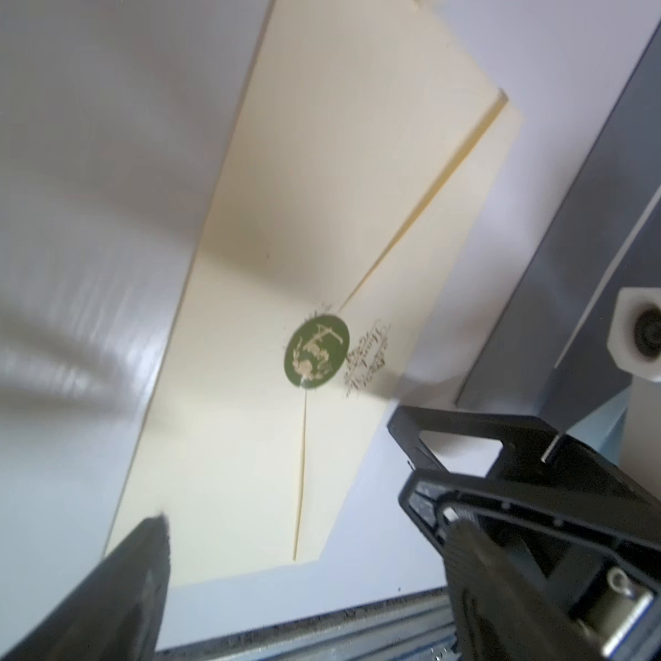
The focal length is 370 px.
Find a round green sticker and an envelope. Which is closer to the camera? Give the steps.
Round green sticker: pixel (318, 345), depth ≈ 14.4 cm
Envelope: pixel (373, 131), depth ≈ 12.0 cm
Compare the depths: 12.0 < 14.4
Answer: envelope
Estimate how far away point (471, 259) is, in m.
0.169
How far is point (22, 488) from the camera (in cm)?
10.9
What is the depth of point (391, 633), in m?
0.291
